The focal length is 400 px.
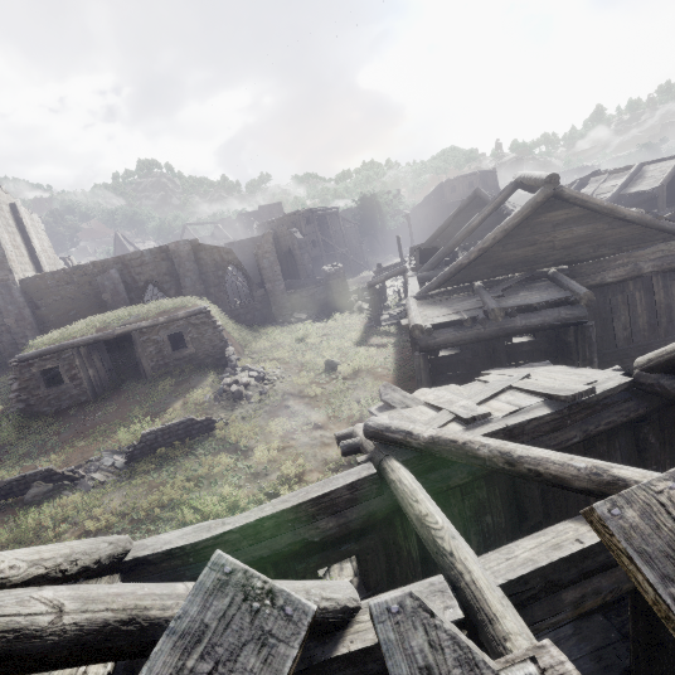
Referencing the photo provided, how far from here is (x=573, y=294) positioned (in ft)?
37.0

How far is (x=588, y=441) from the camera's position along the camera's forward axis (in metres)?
7.12

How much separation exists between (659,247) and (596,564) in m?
11.9

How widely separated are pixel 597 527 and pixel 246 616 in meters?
1.16

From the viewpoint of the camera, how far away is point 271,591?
121 cm

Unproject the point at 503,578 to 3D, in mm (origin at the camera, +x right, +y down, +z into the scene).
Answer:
(1645, 2410, 3983)

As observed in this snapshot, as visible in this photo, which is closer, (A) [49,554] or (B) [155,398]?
(A) [49,554]

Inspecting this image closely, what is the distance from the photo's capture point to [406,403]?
903 centimetres

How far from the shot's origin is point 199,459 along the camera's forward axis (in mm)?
13354

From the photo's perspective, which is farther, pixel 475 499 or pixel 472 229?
pixel 472 229

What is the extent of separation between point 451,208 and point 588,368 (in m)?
56.9

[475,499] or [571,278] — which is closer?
[475,499]

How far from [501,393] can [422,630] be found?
7520 millimetres

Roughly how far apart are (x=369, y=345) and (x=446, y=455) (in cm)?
1487

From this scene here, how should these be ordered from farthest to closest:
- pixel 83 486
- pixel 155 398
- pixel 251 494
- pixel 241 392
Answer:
1. pixel 155 398
2. pixel 241 392
3. pixel 83 486
4. pixel 251 494

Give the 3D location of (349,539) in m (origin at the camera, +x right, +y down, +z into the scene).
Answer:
(0.19, 3.27, 6.40)

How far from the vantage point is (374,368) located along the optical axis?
17121 mm

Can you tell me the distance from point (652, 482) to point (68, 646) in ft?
10.2

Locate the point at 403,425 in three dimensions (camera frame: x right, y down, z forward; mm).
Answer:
(1077, 1450, 6608)

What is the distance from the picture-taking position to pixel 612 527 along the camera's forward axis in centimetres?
128

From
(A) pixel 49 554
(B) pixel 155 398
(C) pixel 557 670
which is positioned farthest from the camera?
(B) pixel 155 398

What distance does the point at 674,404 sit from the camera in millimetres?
7205

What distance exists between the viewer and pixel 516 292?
1248 centimetres
